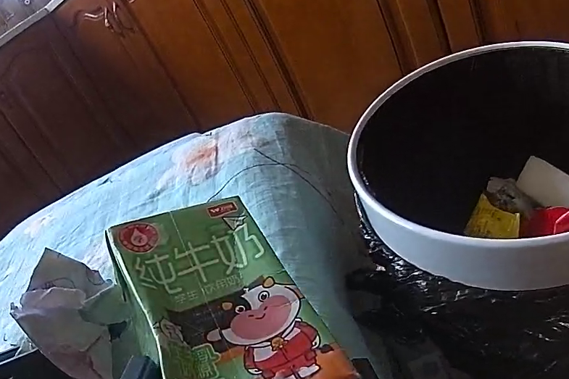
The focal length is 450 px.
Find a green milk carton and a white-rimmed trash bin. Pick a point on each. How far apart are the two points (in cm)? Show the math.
Green milk carton: pixel (230, 313), depth ≈ 10.2 cm
White-rimmed trash bin: pixel (512, 253), depth ≈ 15.7 cm
Offset across the image ≈ 11.1 cm
Depth offset = 15.7 - 10.2 = 5.5 cm
Total distance = sqrt(offset across the image^2 + depth offset^2) = sqrt(11.1^2 + 5.5^2) = 12.4 cm
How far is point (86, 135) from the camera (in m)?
1.565
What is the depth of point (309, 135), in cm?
40.6
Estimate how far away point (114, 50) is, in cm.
126.0
